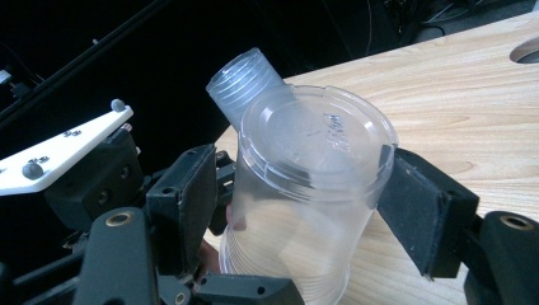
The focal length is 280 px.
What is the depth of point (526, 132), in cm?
23.3
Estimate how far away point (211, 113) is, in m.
1.223
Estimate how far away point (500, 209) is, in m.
0.204
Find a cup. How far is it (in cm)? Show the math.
Position in the image: (248, 75)
Edges: (220, 107), (270, 64)
Apparent span = sqrt((270 - 220)^2 + (107 - 64)^2) = 66 px
Physical span ≈ 4.8 cm
Depth = focal length * physical span / apparent span = 280 * 4.8 / 66 = 20.4 cm
